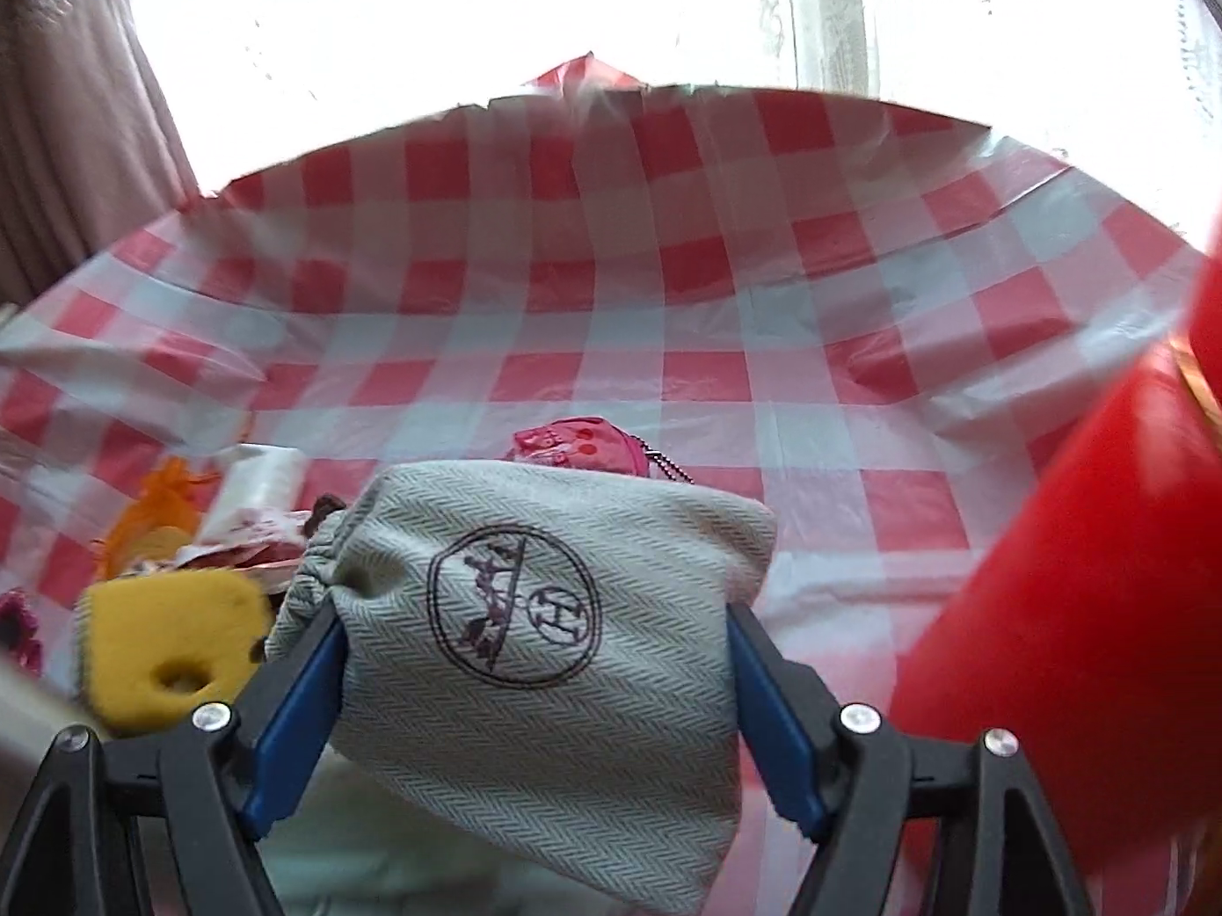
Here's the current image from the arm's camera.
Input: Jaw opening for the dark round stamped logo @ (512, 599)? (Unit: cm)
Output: 3.3 centimetres
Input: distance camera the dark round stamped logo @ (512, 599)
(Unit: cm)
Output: 10.0 centimetres
